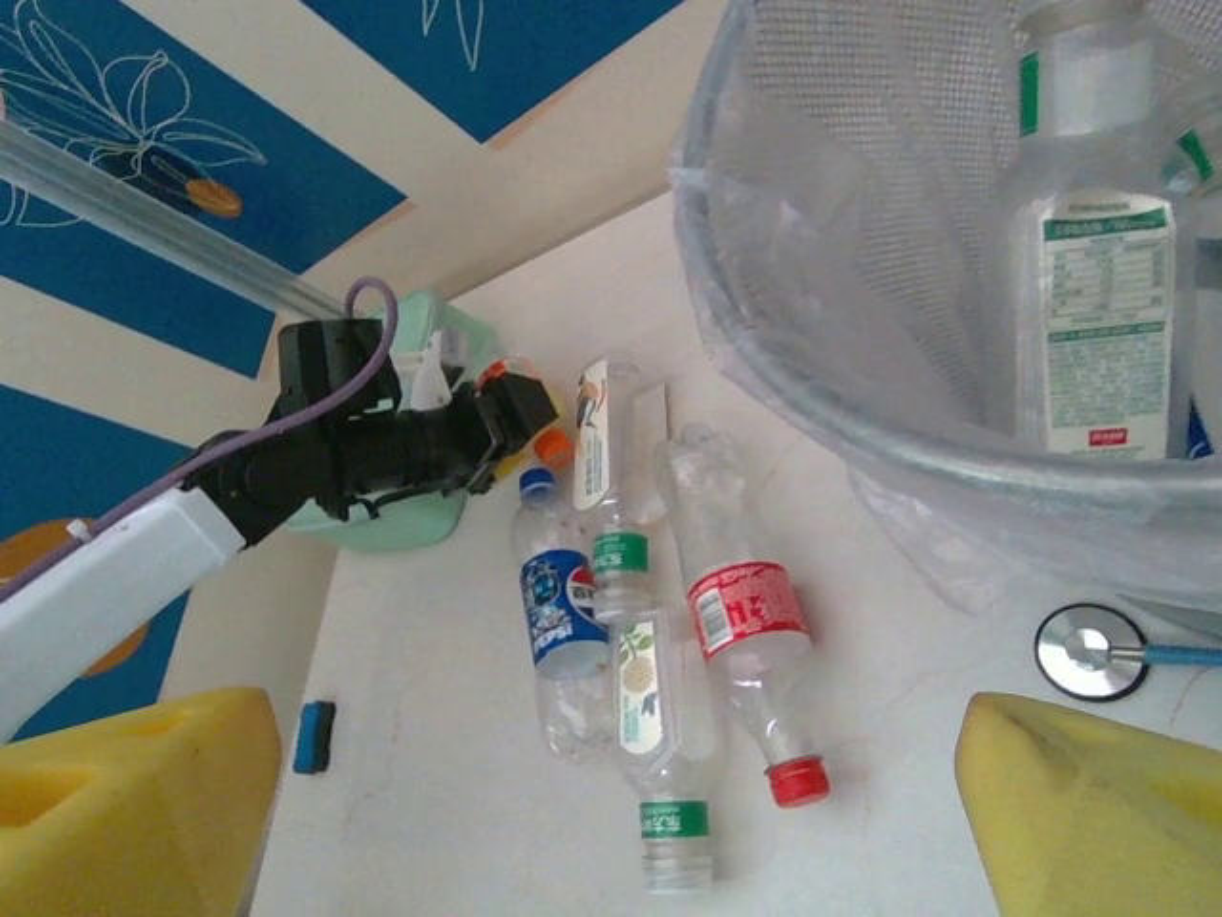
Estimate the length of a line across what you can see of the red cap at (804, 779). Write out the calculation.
True span ≈ 3.0 cm
Endpoints: (771, 791), (825, 773)
Span in the image = √((825 − 771)² + (791 − 773)²) = 57 px
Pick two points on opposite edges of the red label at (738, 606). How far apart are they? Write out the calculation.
True span ≈ 5.9 cm
Endpoints: (696, 617), (794, 592)
Span in the image = √((794 − 696)² + (617 − 592)²) = 101 px
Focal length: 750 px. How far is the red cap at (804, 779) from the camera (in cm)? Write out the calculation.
Depth = focal length × true span ÷ span in the image = 750 × 3.0 ÷ 57 = 39.5 cm
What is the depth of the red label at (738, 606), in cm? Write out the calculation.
Depth = focal length × true span ÷ span in the image = 750 × 5.9 ÷ 101 = 43.8 cm
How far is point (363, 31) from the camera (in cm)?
61.4
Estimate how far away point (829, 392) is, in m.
0.173
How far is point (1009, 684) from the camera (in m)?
0.373
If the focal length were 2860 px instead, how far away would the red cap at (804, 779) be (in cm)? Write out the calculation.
Depth = focal length × true span ÷ span in the image = 2860 × 3.0 ÷ 57 = 150.5 cm
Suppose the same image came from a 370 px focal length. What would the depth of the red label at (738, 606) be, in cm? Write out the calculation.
Depth = focal length × true span ÷ span in the image = 370 × 5.9 ÷ 101 = 21.6 cm
